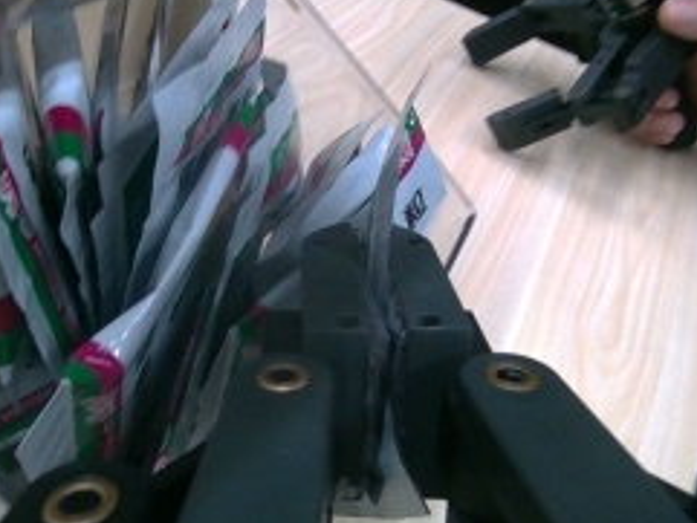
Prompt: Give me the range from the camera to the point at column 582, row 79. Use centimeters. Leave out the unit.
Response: 32.5

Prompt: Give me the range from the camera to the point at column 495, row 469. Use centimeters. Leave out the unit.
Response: 6.5

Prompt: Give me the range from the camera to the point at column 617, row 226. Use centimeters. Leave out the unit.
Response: 32.9

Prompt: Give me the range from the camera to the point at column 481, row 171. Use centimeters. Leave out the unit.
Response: 33.0

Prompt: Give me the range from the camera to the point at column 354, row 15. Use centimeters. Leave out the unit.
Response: 42.2

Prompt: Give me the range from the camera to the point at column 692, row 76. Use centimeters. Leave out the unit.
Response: 36.8

